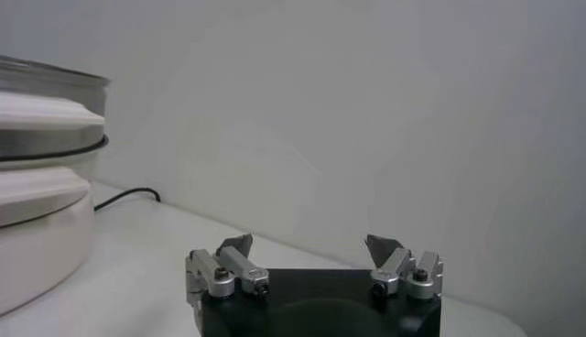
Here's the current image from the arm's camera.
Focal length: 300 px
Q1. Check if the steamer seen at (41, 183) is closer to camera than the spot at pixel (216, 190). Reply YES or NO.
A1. YES

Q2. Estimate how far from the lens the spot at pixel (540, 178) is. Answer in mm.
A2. 414 mm

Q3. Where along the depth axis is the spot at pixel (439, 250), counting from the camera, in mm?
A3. 469 mm

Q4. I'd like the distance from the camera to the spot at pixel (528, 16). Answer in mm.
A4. 390 mm

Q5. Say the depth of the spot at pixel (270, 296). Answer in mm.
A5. 146 mm

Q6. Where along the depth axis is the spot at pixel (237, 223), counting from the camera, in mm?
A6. 560 mm

